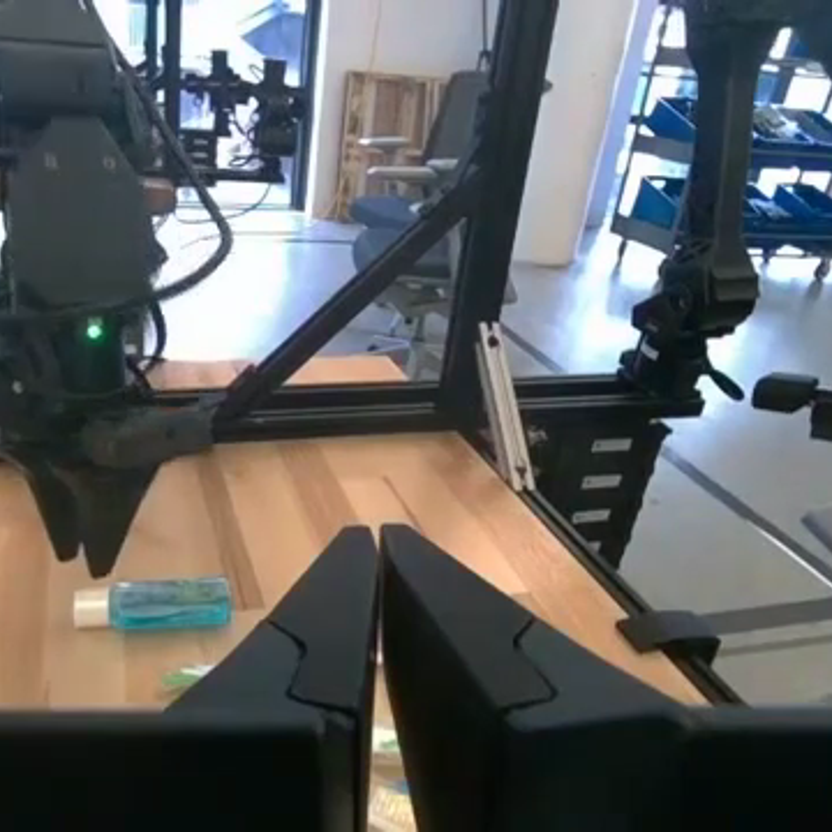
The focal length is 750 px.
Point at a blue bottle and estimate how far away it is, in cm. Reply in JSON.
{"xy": [137, 604], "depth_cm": 43.2}
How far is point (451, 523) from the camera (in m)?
0.564
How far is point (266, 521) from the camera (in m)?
0.548
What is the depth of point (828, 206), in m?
3.676
